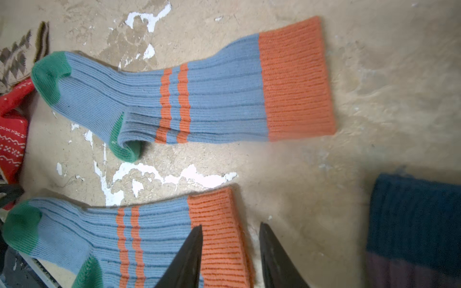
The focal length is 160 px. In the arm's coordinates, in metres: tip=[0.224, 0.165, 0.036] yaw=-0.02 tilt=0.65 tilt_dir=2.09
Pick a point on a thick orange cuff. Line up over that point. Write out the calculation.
Thick orange cuff: pixel (216, 214)
Spot straight below the gripper: (244, 218)
Error right in the image ≈ -0.019 m
Error up in the image ≈ 0.003 m
Image right, in the arm's axes = (cos(yaw), sin(yaw)) = (cos(-0.02), sin(-0.02)) = (1.000, -0.020)
Image up, in the arm's axes = (-sin(yaw), cos(yaw)) = (0.020, 1.000)
Move = error right × image right + error up × image up = -0.019 × (1.000, -0.020) + 0.003 × (0.020, 1.000) = (-0.019, 0.003) m
New position = tip + move = (0.224, 0.165) + (-0.019, 0.003) = (0.205, 0.168) m
Distance to move = √((-0.019)² + 0.003²) = 0.019 m
Lined up before the move (within 0.02 m)? 0.019 < 0.02, so yes
